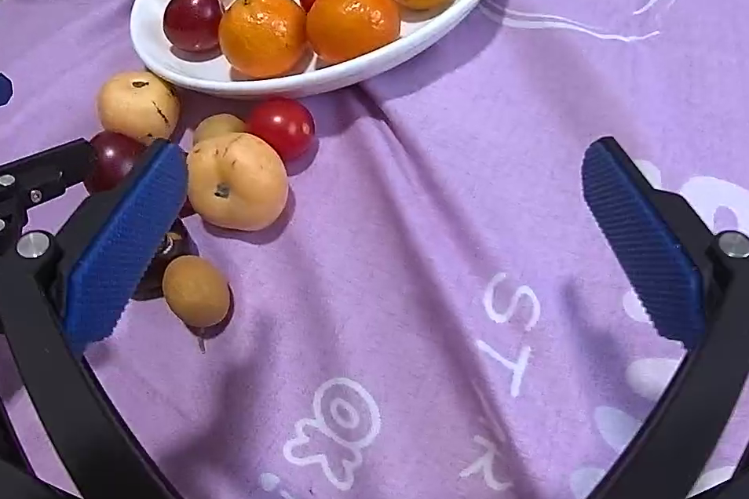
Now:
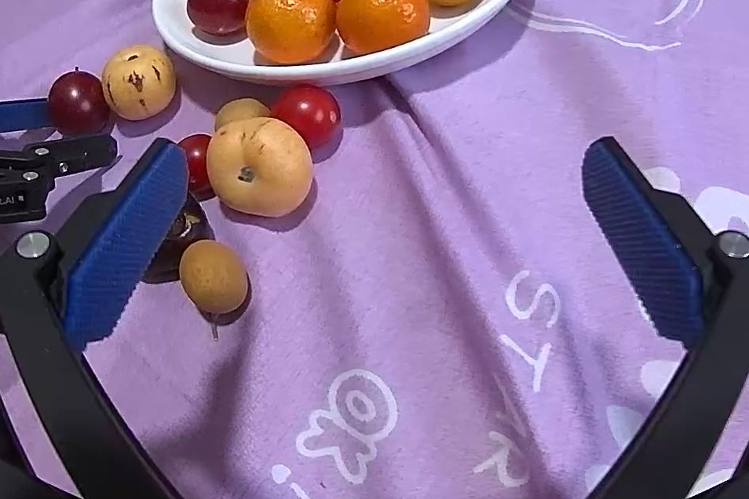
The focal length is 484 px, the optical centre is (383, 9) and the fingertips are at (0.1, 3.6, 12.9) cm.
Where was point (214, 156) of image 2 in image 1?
[191, 173]
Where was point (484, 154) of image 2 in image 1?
[460, 157]
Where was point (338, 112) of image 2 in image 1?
[312, 123]
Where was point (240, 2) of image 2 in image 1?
[214, 18]
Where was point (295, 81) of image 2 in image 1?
[269, 95]
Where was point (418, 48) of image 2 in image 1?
[390, 53]
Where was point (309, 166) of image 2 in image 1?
[284, 179]
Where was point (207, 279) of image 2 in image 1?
[190, 294]
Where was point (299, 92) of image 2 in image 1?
[272, 106]
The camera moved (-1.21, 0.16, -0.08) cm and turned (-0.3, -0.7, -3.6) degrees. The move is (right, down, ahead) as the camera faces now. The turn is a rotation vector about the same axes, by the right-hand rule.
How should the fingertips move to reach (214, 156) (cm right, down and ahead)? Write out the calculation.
In image 1: (191, 173)
Lens distortion: too large to triangulate
Depth ≈ 18.2 cm
Right of the camera ≈ -6.9 cm
Down from the camera ≈ 6.0 cm
From the fingertips = (right, down, depth) - fingertips = (-6.9, 6.0, 18.2) - (0.1, 3.6, 12.9) = (-7.0, 2.4, 5.3) cm
Is that point where the fingertips would close? no
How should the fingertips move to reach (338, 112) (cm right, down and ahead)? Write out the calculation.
In image 1: (312, 123)
Lens distortion: small
Corrected for the turn = (312, 123) rotated by (0.3, 0.7, 3.6) degrees = (311, 116)
Shift in x = 311 - 338 = -27 px
Pixels from centre = 311 - 383 = -72 px
Depth = (focal length · move right - pixels from centre · move ahead) / shift = (484 · (-1.21) - (-72) · (-0.08)) / (-27) = (-585.64 - 5.76) / (-27) = -591.4 / (-27) = 21.9 cm
Right of the camera = (x - centre x) · depth / focal length = (338 - 383) · 21.9 / 484 = -2.0 cm
Down from the camera = (y - centre y) · depth / focal length = (112 - 9) · 21.9 / 484 = 4.7 cm
From the fingertips = (right, down, depth) - fingertips = (-2.0, 4.7, 21.9) - (0.1, 3.6, 12.9) = (-2.1, 1.1, 9.0) cm
Is that point where the fingertips would close? no
